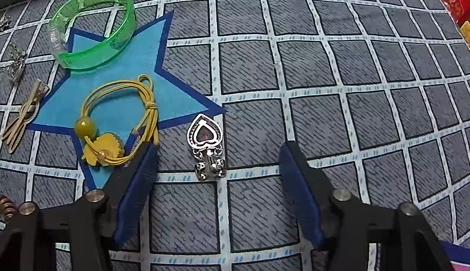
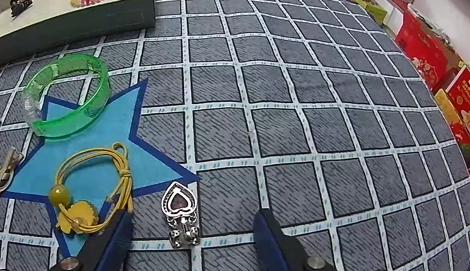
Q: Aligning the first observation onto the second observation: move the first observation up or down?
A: down
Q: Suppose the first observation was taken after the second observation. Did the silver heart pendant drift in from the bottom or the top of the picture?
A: the bottom
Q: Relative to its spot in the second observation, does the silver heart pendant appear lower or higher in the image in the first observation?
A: higher
